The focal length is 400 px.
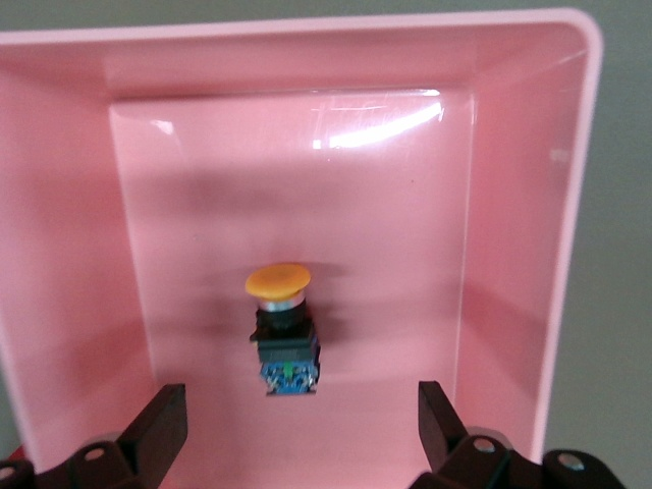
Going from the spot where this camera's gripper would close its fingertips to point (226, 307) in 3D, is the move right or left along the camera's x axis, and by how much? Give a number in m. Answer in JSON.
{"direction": "left", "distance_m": 0.058}

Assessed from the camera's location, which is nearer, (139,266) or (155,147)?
(155,147)

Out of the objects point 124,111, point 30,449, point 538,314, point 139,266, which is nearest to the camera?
point 538,314

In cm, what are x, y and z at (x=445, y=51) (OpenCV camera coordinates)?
(4.6, -7.6, 15.2)

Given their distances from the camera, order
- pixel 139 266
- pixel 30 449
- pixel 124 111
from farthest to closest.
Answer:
pixel 139 266
pixel 124 111
pixel 30 449

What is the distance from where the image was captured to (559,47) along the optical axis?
131 mm

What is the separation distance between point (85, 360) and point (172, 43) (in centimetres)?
18.5

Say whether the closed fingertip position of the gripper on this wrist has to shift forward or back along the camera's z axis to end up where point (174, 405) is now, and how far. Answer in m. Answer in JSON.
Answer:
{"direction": "back", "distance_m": 0.025}

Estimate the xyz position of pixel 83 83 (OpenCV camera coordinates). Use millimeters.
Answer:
(-117, -78, 187)

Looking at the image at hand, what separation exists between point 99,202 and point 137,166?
0.031 meters

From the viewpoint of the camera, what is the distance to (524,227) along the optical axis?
168 millimetres

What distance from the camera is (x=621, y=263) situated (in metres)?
0.246

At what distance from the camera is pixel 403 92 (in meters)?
0.222

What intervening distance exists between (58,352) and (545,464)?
224mm

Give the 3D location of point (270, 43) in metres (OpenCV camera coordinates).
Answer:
(-0.020, -0.071, 0.137)

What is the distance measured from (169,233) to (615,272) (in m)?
0.286

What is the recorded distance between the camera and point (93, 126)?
8.98 inches

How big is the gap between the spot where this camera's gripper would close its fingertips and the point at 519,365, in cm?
9.7

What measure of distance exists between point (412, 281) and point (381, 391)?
0.281 feet

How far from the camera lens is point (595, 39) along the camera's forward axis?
12.0 centimetres

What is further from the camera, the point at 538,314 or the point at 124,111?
the point at 124,111

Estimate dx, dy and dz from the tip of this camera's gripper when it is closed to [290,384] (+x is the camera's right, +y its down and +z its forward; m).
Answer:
(-0.013, 0.027, 0.083)

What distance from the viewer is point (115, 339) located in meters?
0.250

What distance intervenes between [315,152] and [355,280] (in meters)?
0.085

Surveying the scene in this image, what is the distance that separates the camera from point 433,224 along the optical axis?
24.3 cm

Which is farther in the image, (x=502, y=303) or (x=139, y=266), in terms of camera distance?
(x=139, y=266)

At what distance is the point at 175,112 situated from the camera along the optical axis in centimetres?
23.2
